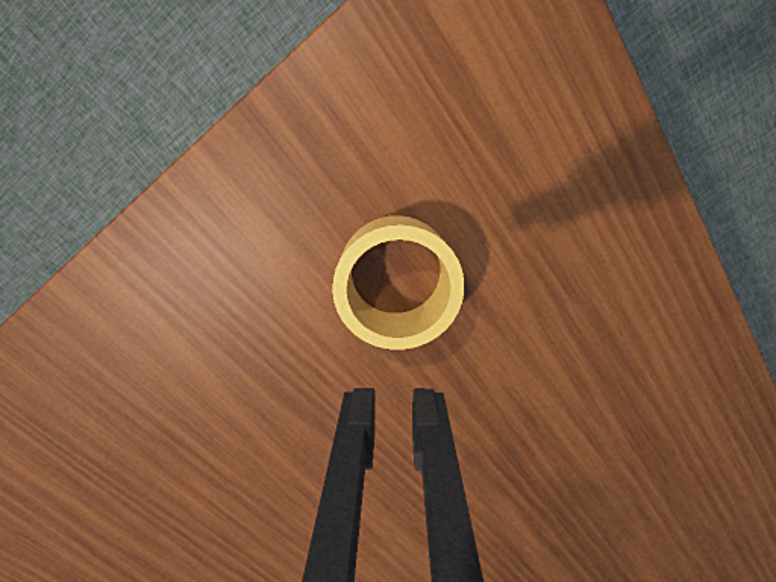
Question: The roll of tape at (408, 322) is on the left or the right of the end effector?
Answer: Right

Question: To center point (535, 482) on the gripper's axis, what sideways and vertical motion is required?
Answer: 15.6 cm to the right, then 24.3 cm down

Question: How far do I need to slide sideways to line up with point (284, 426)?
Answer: 10.9 cm to the left

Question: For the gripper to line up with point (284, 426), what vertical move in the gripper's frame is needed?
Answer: 16.3 cm down

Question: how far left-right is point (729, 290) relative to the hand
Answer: 29.9 cm to the right

